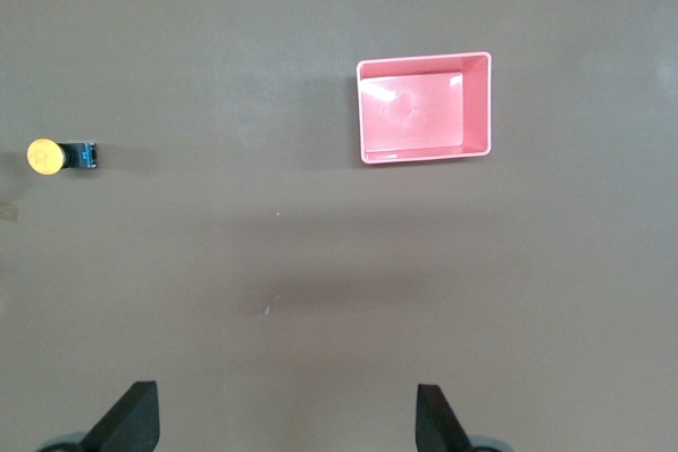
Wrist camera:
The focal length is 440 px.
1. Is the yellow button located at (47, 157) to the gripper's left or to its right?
left
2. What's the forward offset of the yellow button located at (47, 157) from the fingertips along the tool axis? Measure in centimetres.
32.7
